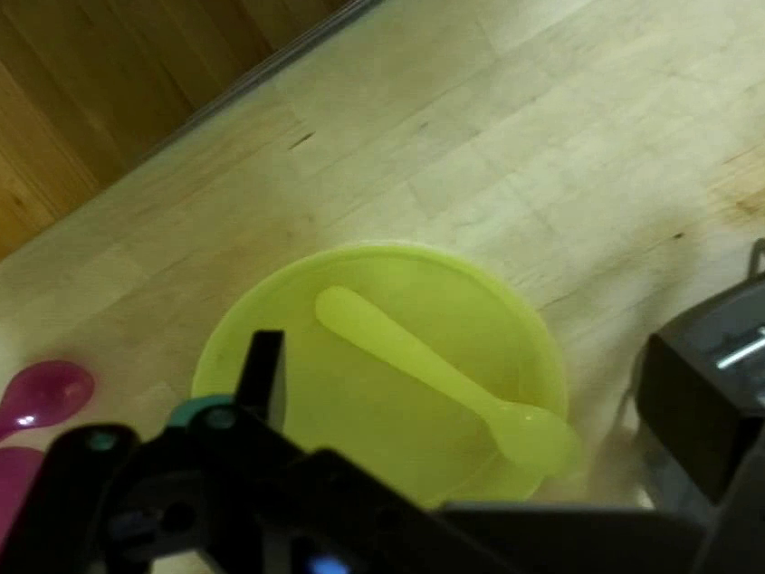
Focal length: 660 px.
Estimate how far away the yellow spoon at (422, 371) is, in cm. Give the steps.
True size ≈ 15.5 cm
Edges: (314, 305), (568, 460)
Size in the image = sqrt((568 - 314)^2 + (460 - 305)^2) = 298 px
Distance from the camera = focal length * true size / size in the image = 660 * 15.5 / 298 = 34.3 cm
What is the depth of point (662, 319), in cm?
33.0
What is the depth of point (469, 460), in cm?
36.0
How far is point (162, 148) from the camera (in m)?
0.294
